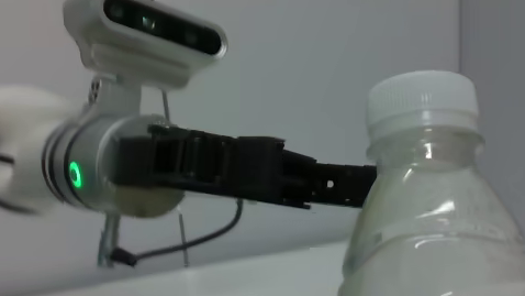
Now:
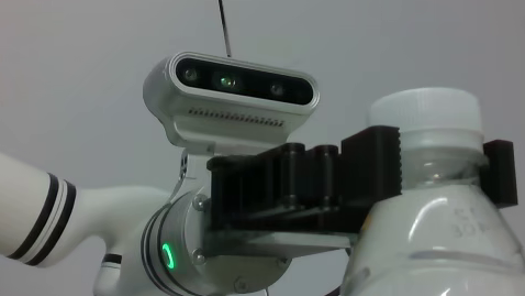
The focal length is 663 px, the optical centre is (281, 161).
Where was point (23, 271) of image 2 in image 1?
out of view
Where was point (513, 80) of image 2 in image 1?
[427, 14]
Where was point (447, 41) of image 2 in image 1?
out of view
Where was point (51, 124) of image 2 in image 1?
out of view
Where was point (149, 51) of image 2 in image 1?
out of view
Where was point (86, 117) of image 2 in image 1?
out of view
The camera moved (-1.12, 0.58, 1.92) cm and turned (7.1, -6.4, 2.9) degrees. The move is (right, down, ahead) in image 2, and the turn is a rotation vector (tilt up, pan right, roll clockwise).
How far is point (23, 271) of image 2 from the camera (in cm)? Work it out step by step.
In image 1: out of view, so can't triangulate
Depth ≈ 71.0 cm
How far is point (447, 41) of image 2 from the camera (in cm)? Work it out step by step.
In image 1: out of view, so can't triangulate
Depth ≈ 76.9 cm
